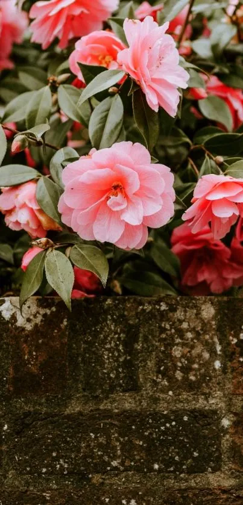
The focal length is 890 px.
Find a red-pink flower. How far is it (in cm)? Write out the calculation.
Position in the image: (116, 195)
Edges: (59, 201), (173, 189)
Apparent size = sqrt((173 - 59)^2 + (201 - 189)^2) = 115 px
Physical size ≈ 10.6 cm
Distance = focal length * physical size / apparent size = 890 * 10.6 / 115 = 82.0 cm
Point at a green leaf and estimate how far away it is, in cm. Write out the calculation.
Position in the image: (145, 119)
Edges: (137, 90), (152, 148)
Apparent size = sqrt((152 - 137)^2 + (148 - 90)^2) = 60 px
Physical size ≈ 6.0 cm
Distance = focal length * physical size / apparent size = 890 * 6.0 / 60 = 89.0 cm
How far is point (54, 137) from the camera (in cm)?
106.8
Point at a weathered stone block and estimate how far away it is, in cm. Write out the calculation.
Position in the image: (114, 443)
Edges: (8, 445), (219, 441)
Apparent size = sqrt((219 - 8)^2 + (445 - 441)^2) = 211 px
Physical size ≈ 20.6 cm
Distance = focal length * physical size / apparent size = 890 * 20.6 / 211 = 86.9 cm
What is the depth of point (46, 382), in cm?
87.0
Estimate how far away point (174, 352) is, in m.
0.87
